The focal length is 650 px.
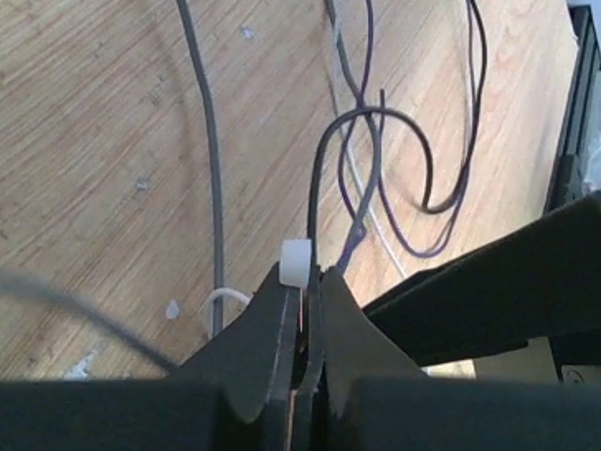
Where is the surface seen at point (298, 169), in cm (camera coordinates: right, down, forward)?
(-0.1, -2.0, 22.7)

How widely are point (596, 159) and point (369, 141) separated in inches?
16.10

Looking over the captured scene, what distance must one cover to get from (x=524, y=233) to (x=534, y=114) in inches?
14.81

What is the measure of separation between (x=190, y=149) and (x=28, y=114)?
1.99 inches

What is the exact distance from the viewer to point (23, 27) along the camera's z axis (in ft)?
0.476

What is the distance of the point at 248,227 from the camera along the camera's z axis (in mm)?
204

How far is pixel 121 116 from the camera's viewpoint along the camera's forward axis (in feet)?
0.544

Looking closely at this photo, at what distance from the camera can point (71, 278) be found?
152 millimetres

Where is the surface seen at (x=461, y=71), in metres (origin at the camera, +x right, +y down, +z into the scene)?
(0.089, -0.085, 0.357)

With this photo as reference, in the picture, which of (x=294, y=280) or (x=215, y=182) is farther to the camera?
(x=215, y=182)

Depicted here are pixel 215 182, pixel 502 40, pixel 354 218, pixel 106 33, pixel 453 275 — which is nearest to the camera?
pixel 453 275

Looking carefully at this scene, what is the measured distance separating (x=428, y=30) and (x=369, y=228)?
12.3 centimetres

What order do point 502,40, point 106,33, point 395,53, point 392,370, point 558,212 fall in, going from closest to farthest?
point 392,370
point 558,212
point 106,33
point 395,53
point 502,40

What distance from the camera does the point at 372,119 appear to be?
0.271 metres

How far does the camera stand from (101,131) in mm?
161

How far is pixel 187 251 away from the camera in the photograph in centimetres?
18.2

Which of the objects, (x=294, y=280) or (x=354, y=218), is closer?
(x=294, y=280)

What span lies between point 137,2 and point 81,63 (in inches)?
1.08

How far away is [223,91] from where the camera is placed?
19.8 centimetres

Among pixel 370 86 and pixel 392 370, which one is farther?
pixel 370 86

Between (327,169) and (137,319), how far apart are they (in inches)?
4.02

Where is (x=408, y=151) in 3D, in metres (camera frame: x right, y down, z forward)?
(0.050, -0.034, 0.298)

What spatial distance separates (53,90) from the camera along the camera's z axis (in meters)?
0.151
